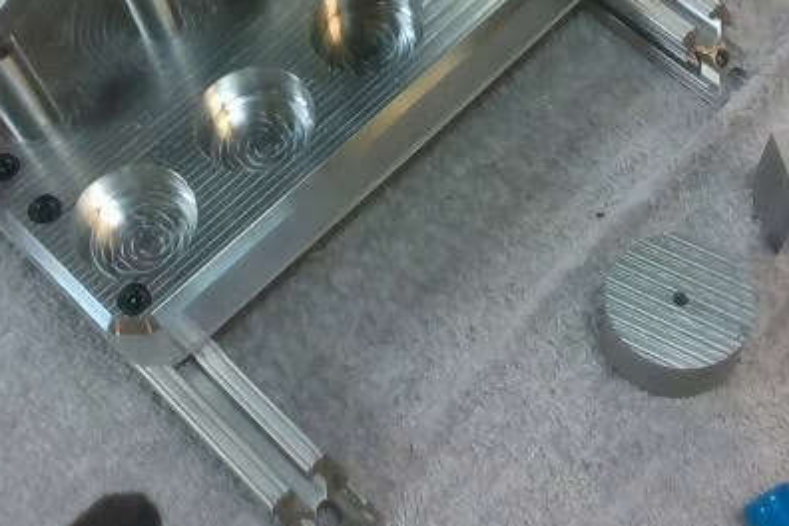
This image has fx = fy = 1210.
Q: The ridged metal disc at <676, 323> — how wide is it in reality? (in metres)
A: 0.048 m
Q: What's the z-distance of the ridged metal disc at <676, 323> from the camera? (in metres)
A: 0.397 m
